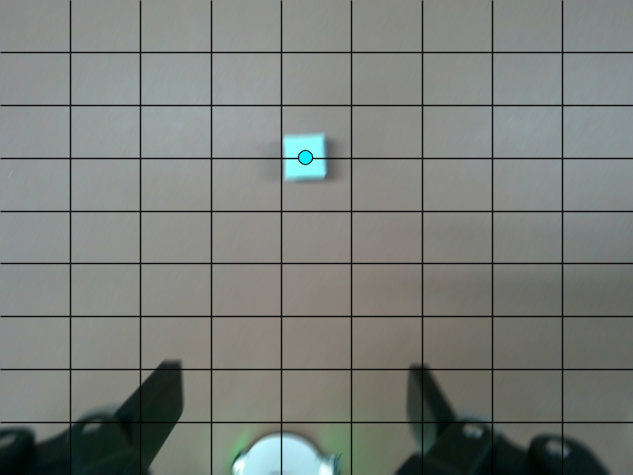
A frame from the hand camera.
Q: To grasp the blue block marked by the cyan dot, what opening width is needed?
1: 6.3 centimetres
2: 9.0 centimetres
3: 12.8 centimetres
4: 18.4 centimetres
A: 1
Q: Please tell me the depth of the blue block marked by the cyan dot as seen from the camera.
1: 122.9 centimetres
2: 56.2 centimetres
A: 2
